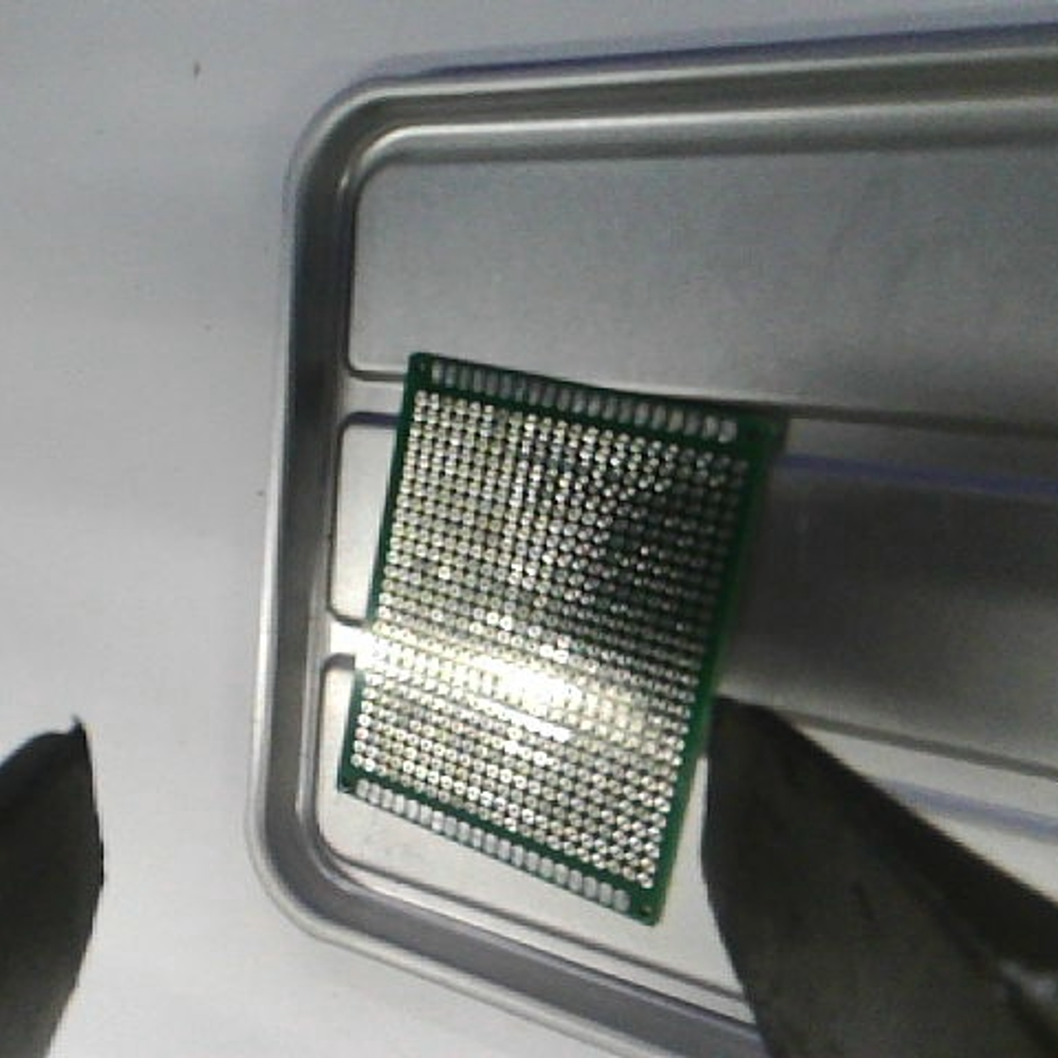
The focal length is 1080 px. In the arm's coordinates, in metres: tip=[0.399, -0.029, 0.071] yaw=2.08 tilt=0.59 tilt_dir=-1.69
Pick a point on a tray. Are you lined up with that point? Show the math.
Tray: at (829, 232)
Spot straight below the gripper: (591, 693)
Offset right in the image ≈ 0.035 m
Offset up in the image ≈ 0.066 m
Image right, in the arm's axes = (cos(yaw), sin(yaw)) = (cos(2.08), sin(2.08)) = (-0.487, 0.873)
Image up, in the arm's axes = (-sin(yaw), cos(yaw)) = (-0.873, -0.487)
Move = offset right * image right + offset up * image up = 0.035 * (-0.487, 0.873) + 0.066 * (-0.873, -0.487) = (-0.075, -0.002) m
New position = tip + move = (0.399, -0.029) + (-0.075, -0.002) = (0.324, -0.031) m
Distance to move = sqrt((-0.075)^2 + (-0.002)^2) = 0.075 m
Lined up (within 0.02 m)? 0.075 >= 0.02, so no
